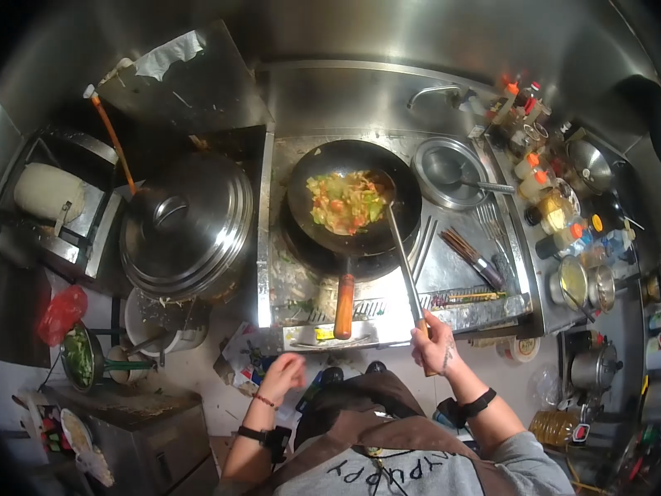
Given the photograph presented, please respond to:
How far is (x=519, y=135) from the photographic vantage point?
711mm

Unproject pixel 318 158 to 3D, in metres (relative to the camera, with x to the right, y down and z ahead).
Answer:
(-0.037, -0.261, 0.719)

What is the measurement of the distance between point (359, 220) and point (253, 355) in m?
1.048

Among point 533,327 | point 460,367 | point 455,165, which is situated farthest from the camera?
point 455,165

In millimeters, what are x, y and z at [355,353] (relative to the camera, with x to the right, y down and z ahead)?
(133, 586, 1322)

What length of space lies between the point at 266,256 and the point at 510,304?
2.514 ft

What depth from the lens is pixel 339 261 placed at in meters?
0.587

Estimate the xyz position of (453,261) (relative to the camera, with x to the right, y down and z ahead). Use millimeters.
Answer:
(390, 42, 744)

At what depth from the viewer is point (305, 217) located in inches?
26.69

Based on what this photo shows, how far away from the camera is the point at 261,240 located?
705mm

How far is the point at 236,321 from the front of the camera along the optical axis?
134.7 centimetres

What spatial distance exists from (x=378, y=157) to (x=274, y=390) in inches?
25.96

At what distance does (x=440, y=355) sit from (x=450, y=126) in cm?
98.5

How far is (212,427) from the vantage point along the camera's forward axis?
1172 millimetres

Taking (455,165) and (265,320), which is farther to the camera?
(455,165)

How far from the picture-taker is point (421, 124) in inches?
38.68

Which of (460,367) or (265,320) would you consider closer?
(460,367)

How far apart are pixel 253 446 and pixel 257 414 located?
0.065 metres

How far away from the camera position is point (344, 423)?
0.289m

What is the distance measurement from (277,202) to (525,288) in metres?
0.883

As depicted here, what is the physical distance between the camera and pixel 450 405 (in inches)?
14.36

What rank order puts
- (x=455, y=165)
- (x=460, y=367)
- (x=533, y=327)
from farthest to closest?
(x=455, y=165), (x=533, y=327), (x=460, y=367)
